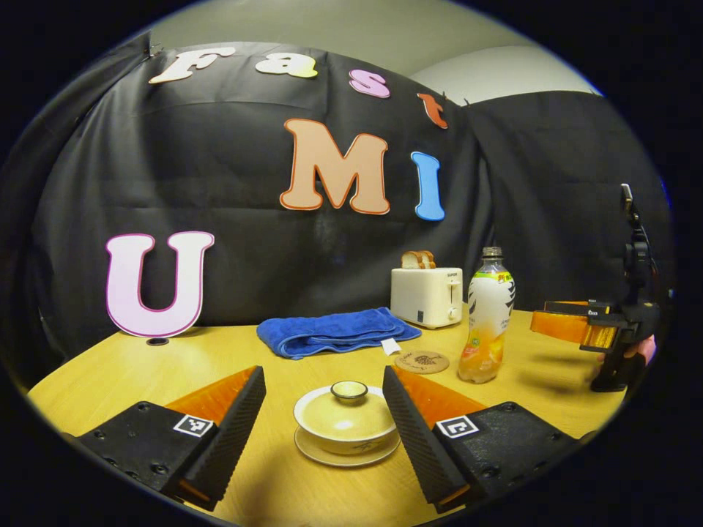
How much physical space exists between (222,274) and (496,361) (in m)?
0.62

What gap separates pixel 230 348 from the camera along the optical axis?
15.91 inches

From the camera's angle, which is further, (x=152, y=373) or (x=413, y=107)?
(x=413, y=107)

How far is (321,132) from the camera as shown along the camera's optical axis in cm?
60.4

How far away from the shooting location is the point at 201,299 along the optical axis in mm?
494

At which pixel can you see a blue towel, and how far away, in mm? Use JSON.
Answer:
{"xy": [334, 333], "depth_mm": 464}

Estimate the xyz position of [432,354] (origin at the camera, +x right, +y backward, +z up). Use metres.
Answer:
(0.153, -0.384, -0.188)

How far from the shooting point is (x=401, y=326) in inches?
20.51

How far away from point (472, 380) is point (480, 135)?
3.928ft

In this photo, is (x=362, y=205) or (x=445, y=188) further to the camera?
(x=445, y=188)

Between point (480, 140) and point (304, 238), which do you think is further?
point (480, 140)

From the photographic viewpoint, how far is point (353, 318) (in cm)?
57.4

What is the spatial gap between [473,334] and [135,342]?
659mm

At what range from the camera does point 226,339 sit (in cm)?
45.5

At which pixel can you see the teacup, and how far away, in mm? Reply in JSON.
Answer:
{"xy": [346, 428], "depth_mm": 122}

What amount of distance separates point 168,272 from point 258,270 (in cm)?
25.1

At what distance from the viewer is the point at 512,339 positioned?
43.3 cm

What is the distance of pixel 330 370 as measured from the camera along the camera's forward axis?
0.34m

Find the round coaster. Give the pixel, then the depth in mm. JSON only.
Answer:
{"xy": [422, 361], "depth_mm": 357}

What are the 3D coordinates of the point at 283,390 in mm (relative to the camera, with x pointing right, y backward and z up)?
(-88, -264, -196)
